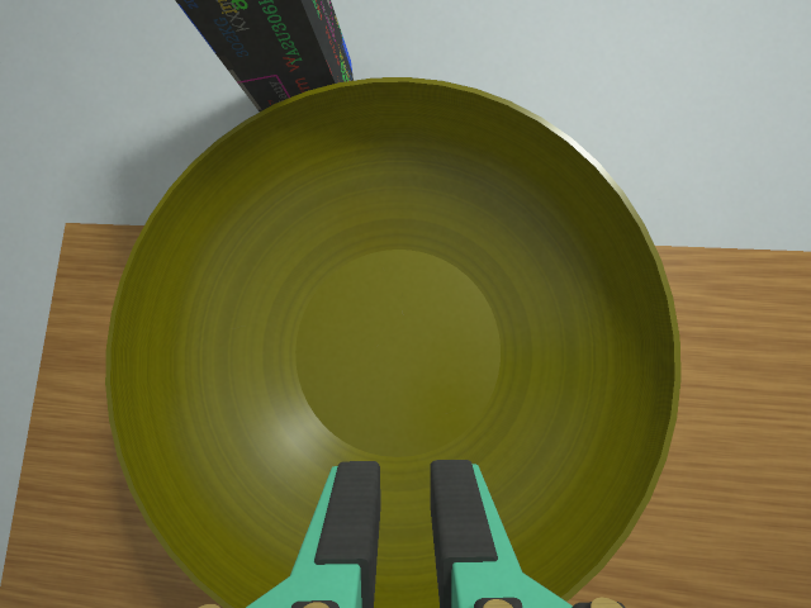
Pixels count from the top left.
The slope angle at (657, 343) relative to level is 75°.
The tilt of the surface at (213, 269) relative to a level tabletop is 50°.
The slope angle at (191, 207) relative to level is 70°.
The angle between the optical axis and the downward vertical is 10°.
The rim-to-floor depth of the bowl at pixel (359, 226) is 6.7cm.
